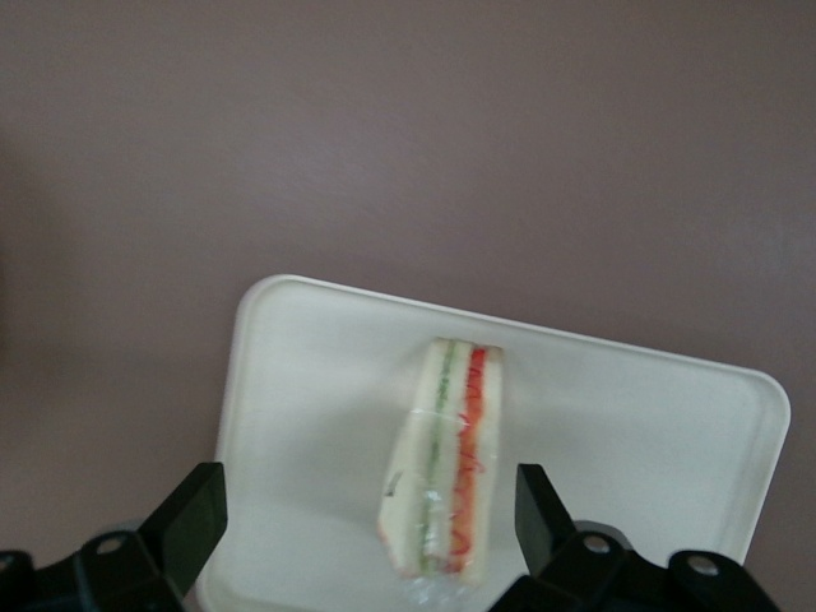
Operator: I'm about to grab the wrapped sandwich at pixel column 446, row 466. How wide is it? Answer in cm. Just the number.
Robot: 6.3
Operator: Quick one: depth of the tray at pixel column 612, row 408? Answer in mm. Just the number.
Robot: 341
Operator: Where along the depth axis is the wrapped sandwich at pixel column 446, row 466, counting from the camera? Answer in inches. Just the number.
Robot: 10.9
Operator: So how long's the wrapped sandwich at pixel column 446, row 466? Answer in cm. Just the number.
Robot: 14.1
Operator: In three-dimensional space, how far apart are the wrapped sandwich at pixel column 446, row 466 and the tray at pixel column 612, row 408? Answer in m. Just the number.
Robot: 0.137
